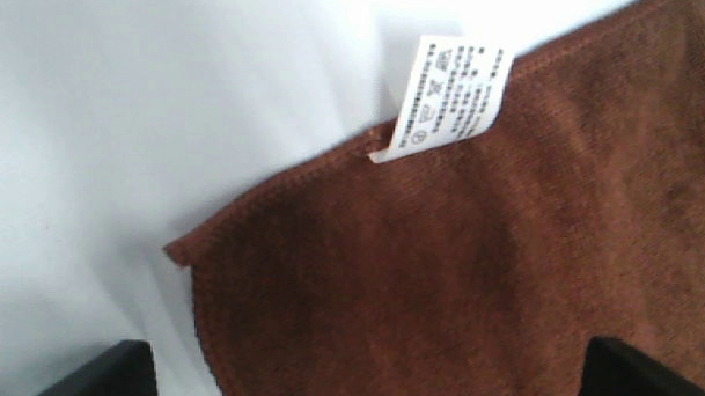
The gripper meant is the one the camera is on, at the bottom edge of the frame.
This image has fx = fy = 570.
The lateral move that lines the hand up with the small white tag is 1.9 centimetres right.
The axial distance from the jaws to the small white tag is 2.8 centimetres.
Per the wrist feed, pointing the jaws at the small white tag needs a move up.
